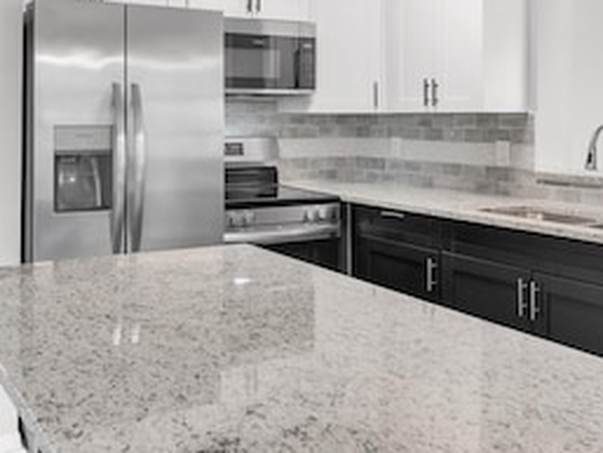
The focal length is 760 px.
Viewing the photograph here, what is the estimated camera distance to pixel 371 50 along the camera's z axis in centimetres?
419

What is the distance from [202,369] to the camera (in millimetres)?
1159

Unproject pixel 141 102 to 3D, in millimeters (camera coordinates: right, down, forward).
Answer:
(-664, -516, 3071)

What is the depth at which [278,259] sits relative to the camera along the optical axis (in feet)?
6.74

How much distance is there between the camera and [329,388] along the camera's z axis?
110 cm

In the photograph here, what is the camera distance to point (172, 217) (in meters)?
3.22

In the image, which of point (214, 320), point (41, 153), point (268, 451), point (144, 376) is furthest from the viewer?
point (41, 153)

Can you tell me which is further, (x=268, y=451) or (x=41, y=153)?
(x=41, y=153)

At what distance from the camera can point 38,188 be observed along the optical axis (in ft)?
9.38

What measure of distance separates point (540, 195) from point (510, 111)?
0.43 meters

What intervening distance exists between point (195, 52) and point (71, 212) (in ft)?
2.86

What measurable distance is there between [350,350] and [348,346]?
0.09 feet

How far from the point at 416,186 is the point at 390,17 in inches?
38.4

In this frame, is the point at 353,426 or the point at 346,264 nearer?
the point at 353,426

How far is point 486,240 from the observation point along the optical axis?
10.5ft

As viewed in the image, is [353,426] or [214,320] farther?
[214,320]

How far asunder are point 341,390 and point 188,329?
373 millimetres

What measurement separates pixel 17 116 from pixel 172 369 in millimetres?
2036

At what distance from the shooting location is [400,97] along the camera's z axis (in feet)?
13.6

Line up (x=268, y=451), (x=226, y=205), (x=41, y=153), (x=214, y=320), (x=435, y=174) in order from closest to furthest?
(x=268, y=451) → (x=214, y=320) → (x=41, y=153) → (x=226, y=205) → (x=435, y=174)

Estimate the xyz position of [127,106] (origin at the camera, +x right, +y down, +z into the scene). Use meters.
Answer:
(-0.71, -0.49, 3.04)

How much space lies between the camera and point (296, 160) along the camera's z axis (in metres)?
4.63

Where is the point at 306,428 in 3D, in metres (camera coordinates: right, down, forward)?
(0.00, 0.24, 0.96)
